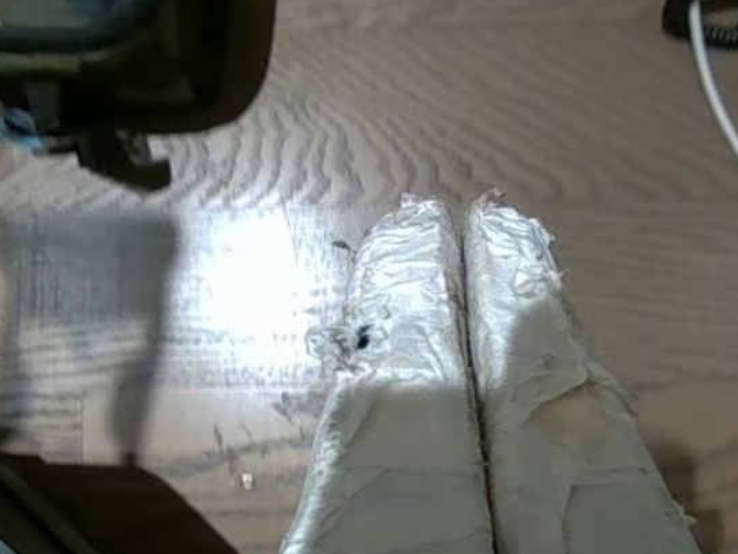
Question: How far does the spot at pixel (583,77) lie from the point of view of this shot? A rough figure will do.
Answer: 65 cm.

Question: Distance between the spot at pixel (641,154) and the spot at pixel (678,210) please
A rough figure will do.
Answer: 5 cm.

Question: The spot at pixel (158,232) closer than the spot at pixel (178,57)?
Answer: No.

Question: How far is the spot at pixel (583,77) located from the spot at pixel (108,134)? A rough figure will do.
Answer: 35 cm.

